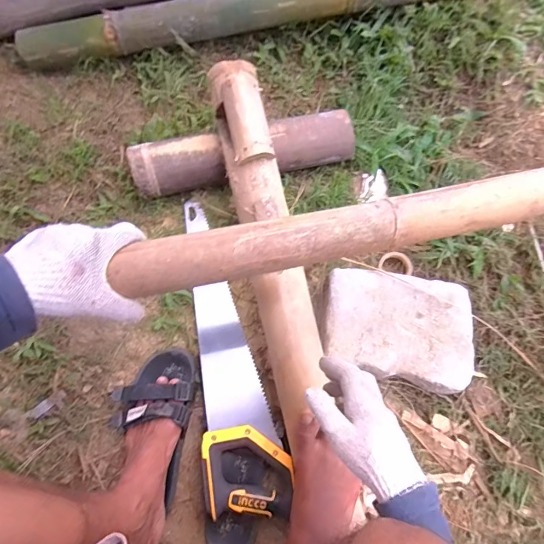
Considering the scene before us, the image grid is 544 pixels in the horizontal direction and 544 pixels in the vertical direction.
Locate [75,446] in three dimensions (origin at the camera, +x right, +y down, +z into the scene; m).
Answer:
(-0.337, 0.300, 0.653)

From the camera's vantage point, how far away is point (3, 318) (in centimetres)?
33.9

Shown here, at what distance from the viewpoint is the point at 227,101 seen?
2.144 ft

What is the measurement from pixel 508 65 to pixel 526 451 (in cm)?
76.5

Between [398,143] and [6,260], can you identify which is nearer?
[6,260]

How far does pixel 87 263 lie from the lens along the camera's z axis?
384 mm

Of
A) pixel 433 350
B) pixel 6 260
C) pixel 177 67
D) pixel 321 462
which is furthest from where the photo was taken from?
pixel 177 67

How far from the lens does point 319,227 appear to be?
43.7 centimetres

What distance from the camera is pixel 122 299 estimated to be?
417mm

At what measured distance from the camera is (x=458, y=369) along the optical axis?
635 mm

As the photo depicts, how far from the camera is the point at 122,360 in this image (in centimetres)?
68.9

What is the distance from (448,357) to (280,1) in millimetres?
779

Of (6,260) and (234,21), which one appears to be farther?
(234,21)

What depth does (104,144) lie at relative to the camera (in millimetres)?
821

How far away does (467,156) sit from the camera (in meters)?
0.769

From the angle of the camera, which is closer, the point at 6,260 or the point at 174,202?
the point at 6,260

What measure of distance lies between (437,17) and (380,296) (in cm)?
65.3

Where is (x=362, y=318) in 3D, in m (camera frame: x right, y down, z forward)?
(0.154, 0.080, 0.647)

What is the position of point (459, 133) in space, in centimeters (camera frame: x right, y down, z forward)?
(39.3, -29.0, 79.8)

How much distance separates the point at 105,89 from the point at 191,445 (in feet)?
2.554

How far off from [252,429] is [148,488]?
0.563 feet

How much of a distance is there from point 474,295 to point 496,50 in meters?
0.542

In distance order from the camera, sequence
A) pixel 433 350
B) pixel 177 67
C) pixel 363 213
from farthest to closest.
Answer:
pixel 177 67
pixel 433 350
pixel 363 213
